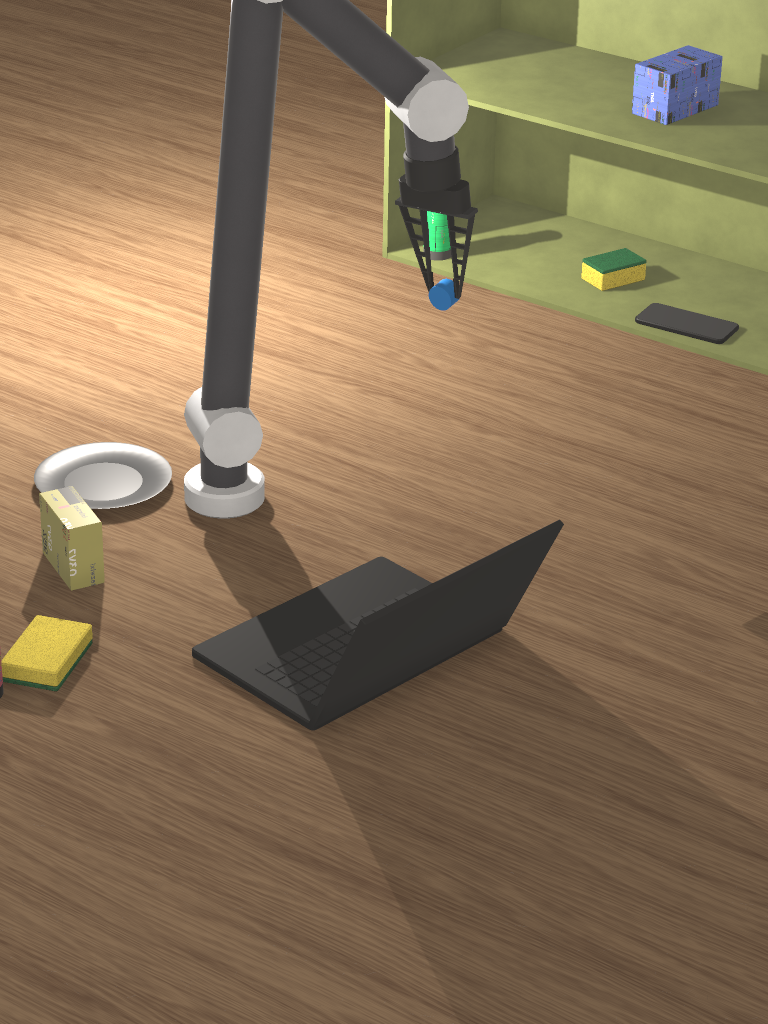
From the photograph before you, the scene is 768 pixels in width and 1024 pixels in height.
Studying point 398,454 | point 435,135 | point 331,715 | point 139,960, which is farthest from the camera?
point 398,454

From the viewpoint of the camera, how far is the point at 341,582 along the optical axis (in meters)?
3.020

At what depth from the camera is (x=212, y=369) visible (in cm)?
309.8

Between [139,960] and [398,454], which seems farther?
[398,454]

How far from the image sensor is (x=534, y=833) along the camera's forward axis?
2607mm

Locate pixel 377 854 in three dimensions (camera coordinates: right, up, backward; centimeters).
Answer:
(-0.7, -36.0, -257.1)

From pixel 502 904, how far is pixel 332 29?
107.7 cm

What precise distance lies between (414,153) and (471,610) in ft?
2.000

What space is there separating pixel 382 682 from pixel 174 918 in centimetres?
44.3

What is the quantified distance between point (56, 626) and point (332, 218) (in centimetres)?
133.4

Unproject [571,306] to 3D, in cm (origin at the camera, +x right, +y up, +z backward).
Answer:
(28.7, 31.4, -373.4)

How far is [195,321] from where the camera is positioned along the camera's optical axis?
3.687 metres

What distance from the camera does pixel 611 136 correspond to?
3555 mm

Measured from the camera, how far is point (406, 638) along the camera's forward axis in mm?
2741

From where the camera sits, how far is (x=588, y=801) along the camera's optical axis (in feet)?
8.719

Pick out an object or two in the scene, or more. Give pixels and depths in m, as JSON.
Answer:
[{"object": "laptop", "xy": [383, 643], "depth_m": 2.701}, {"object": "sponge", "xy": [46, 653], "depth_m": 2.845}]

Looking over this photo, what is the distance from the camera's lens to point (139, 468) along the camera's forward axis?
3.276 meters

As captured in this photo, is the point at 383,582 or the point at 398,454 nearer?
the point at 383,582
